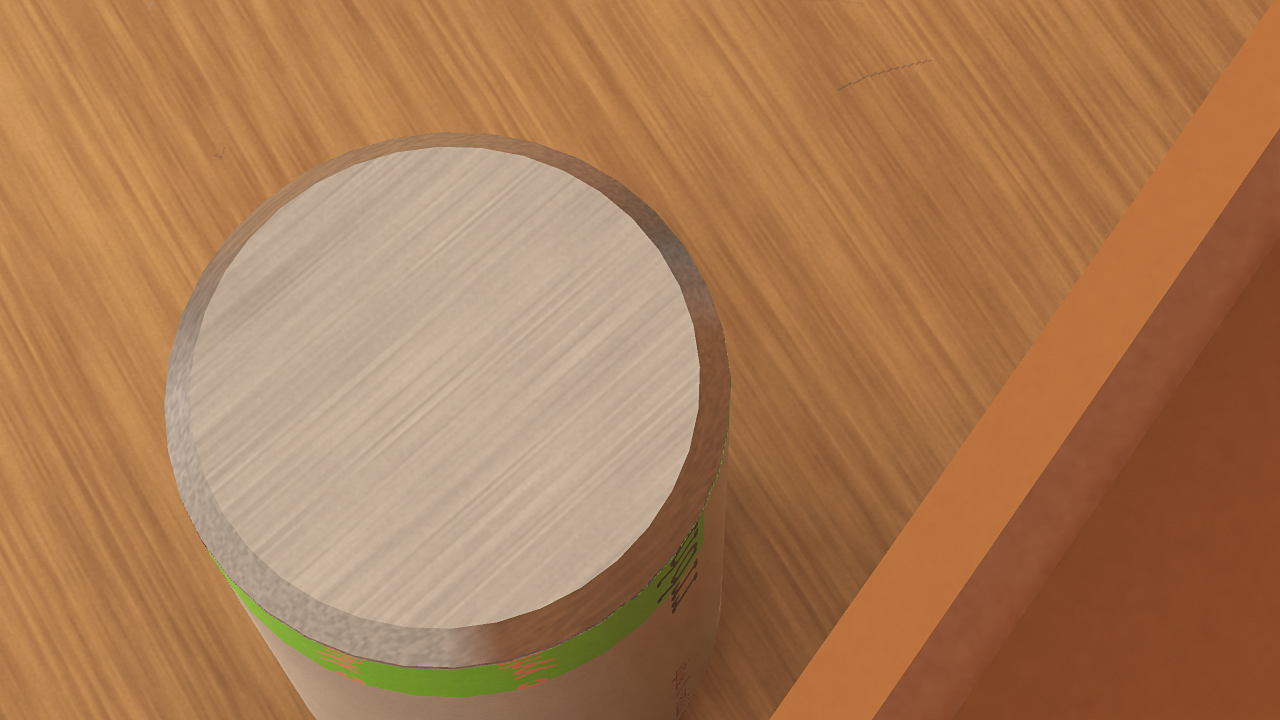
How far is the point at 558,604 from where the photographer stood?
0.329 metres

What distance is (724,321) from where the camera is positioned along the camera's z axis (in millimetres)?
458

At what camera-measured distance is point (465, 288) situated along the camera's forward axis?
343 millimetres

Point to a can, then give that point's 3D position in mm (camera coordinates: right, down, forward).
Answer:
(461, 436), at (-23, 10, 336)

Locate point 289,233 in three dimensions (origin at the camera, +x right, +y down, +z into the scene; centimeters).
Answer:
(-4.6, -1.7, 34.6)

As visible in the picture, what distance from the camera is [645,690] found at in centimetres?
38.6

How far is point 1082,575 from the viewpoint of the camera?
43.9 cm

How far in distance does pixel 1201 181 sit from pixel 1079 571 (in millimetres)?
167

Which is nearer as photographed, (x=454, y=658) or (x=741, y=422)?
(x=454, y=658)

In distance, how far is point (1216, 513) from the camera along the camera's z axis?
0.442 meters

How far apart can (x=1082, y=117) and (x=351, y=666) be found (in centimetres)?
19.5

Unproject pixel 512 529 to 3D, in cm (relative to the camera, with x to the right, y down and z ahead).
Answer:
(-1.6, 2.1, 33.2)

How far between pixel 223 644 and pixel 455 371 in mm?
120

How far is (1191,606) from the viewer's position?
1.432 feet

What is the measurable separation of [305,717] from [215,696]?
16mm

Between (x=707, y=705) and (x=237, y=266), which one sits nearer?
(x=237, y=266)

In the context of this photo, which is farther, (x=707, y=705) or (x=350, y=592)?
(x=707, y=705)

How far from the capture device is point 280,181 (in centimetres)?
46.9
